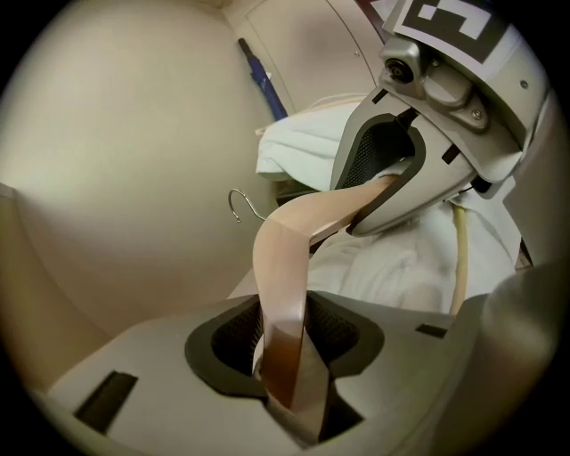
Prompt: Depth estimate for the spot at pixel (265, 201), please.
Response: 50.2 cm

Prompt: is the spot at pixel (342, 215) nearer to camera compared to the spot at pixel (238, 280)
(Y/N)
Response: Y

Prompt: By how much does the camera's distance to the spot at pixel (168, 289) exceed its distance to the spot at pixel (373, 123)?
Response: 16.5 cm

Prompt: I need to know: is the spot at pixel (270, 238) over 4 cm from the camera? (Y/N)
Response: Y

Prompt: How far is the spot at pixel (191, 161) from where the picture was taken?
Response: 28.3 cm

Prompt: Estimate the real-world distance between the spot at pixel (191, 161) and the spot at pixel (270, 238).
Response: 34.0 cm

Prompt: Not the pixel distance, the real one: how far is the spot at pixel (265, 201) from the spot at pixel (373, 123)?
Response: 45.0 cm

